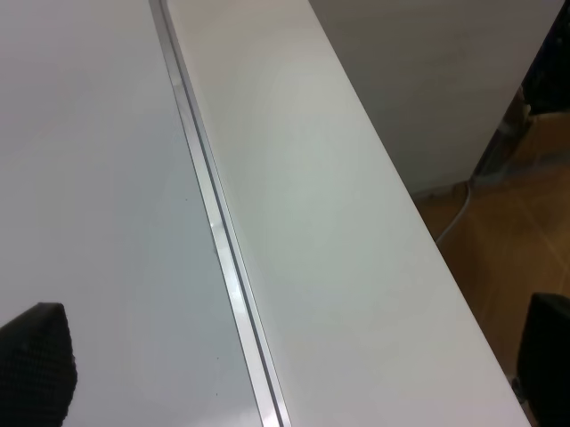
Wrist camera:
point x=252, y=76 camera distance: 52.6 cm
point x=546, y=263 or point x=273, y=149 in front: point x=273, y=149
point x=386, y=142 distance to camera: 104.9 cm
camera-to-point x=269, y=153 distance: 46.7 cm
